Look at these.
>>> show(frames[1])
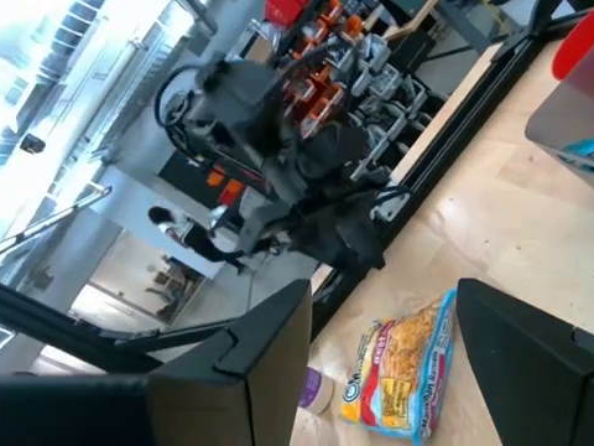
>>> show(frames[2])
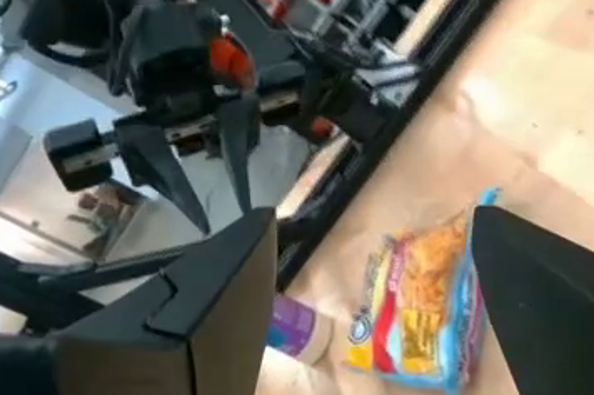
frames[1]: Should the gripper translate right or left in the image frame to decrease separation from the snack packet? right
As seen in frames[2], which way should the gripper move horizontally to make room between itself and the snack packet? left
